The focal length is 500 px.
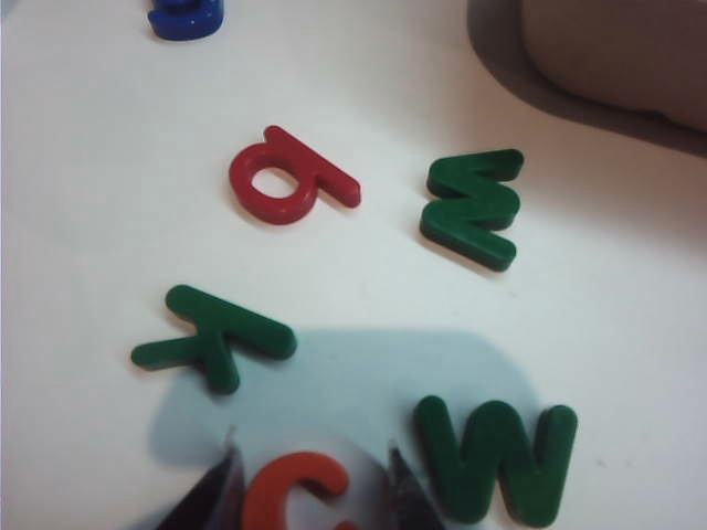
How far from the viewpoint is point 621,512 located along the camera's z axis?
103 mm

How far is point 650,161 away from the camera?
0.14m

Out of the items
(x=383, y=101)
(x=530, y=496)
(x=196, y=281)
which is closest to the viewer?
(x=530, y=496)

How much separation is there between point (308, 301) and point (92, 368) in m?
0.05

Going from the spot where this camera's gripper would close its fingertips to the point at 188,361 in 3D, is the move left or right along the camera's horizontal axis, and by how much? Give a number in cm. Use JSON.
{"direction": "left", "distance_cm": 3.0}

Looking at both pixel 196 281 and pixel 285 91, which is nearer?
pixel 196 281

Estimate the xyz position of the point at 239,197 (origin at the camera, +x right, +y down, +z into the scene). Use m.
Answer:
(-0.031, -0.017, 0.128)

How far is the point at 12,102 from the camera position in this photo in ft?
0.48

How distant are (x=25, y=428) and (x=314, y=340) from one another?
0.214 ft

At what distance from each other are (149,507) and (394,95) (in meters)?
0.12

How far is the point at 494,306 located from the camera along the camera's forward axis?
0.394 ft

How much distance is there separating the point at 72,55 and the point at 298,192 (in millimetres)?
88

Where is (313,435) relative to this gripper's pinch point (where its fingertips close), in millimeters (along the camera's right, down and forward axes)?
(-1, 0, 13)

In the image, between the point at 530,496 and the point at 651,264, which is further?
the point at 651,264

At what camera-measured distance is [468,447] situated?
10.2 centimetres

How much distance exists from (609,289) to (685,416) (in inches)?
1.24

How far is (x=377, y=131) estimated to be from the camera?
14.0cm

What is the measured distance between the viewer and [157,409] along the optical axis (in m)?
0.11

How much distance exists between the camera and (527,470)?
10.0 cm

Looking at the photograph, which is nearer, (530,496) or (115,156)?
(530,496)

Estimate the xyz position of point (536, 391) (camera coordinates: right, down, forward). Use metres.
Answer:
(0.039, 0.028, 0.112)

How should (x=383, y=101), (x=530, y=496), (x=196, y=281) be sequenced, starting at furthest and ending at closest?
1. (x=383, y=101)
2. (x=196, y=281)
3. (x=530, y=496)

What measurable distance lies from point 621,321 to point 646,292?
0.01 meters

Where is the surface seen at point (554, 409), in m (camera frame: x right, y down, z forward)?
(0.041, 0.031, 0.106)

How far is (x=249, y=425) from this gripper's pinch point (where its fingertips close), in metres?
0.02

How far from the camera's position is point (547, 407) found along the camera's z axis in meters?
0.11
